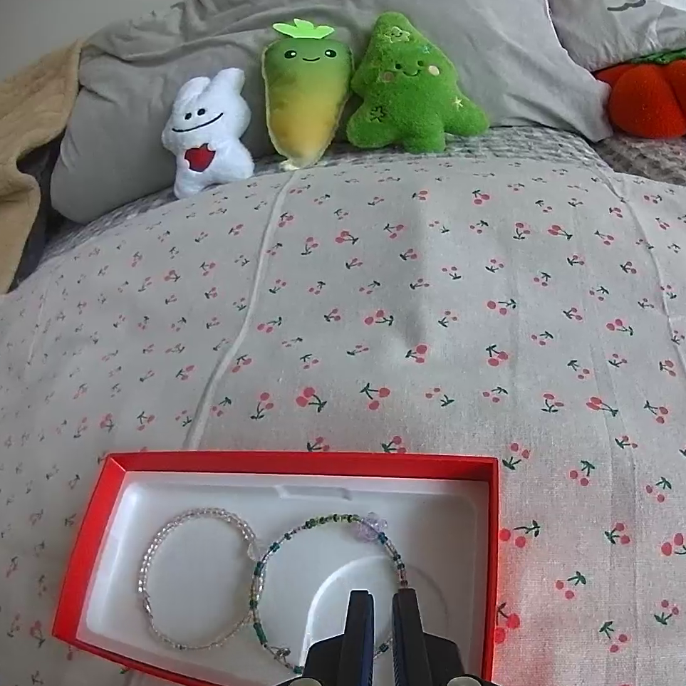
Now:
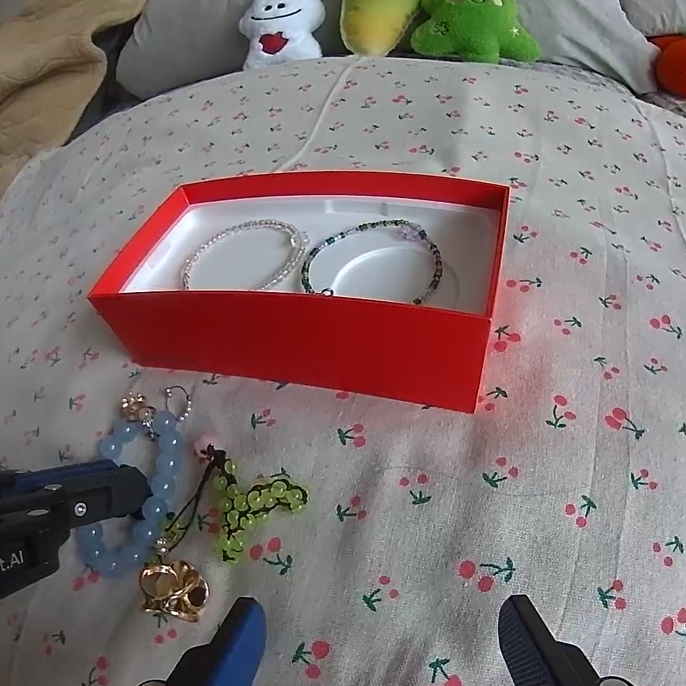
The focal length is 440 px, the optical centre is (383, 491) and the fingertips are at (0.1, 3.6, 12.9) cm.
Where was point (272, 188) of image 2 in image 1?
[210, 466]
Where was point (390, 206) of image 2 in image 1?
[351, 487]
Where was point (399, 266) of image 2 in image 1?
[374, 587]
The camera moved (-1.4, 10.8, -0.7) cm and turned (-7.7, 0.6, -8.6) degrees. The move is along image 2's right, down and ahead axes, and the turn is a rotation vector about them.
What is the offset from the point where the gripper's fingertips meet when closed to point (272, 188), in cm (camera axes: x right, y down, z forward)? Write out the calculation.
Same point in image 1: (210, 466)
Lens distortion: too large to triangulate
Estimated depth ≈ 17.9 cm
Right of the camera ≈ -5.6 cm
Down from the camera ≈ -15.3 cm
From the fingertips = (right, down, depth) - fingertips = (-5.6, -15.3, 17.9) - (0.1, 3.6, 12.9) = (-5.7, -18.9, 5.0) cm
Between the fingers? no
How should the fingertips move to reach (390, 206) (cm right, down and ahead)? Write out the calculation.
Same point in image 1: (351, 487)
Lens distortion: too large to triangulate
Estimated depth ≈ 17.3 cm
Right of the camera ≈ 0.3 cm
Down from the camera ≈ -13.2 cm
From the fingertips = (right, down, depth) - fingertips = (0.3, -13.2, 17.3) - (0.1, 3.6, 12.9) = (0.2, -16.8, 4.4) cm
Between the fingers? no
